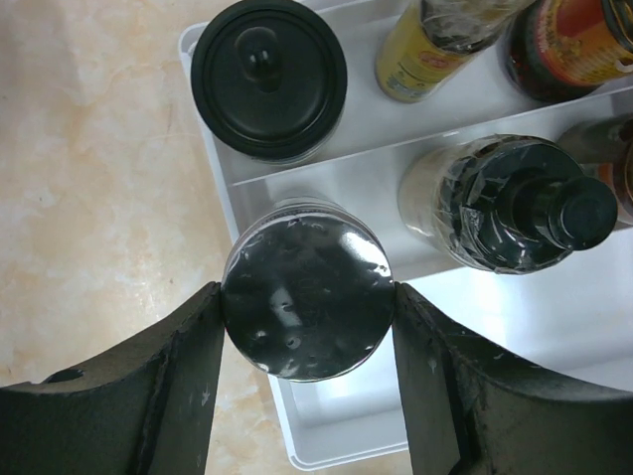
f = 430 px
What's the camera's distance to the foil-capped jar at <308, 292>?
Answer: 13.3 centimetres from the camera.
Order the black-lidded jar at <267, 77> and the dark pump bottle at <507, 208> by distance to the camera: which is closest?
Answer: The nearer one is the black-lidded jar.
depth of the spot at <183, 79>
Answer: The camera is 27.5 centimetres from the spot at <183, 79>.
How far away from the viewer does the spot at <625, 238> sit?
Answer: It's roughly 29.0 centimetres from the lens.
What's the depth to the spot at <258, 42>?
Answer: Close to 12.9 centimetres.
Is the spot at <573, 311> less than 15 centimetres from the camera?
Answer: Nope
